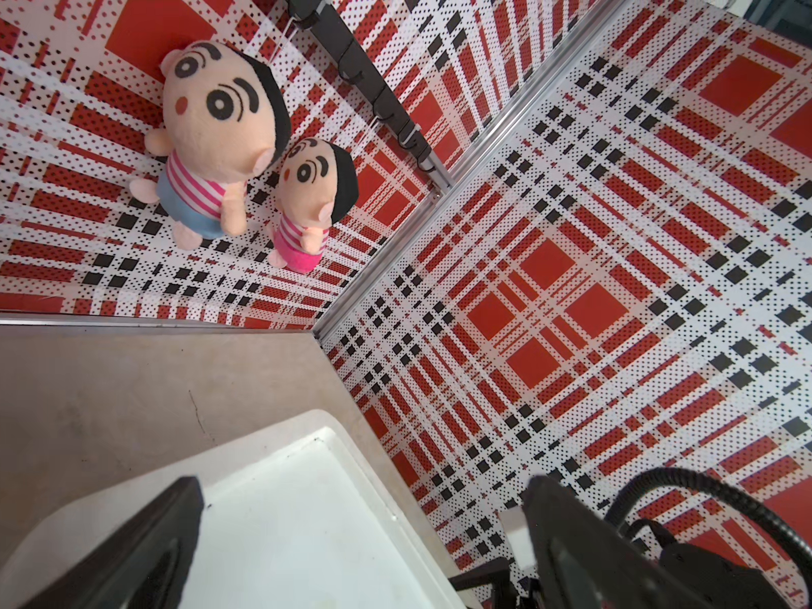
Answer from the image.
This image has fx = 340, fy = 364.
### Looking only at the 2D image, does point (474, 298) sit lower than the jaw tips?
no

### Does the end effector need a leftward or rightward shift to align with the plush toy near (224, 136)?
left

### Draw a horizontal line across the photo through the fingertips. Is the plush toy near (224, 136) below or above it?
above

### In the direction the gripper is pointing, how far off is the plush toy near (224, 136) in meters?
0.260 meters

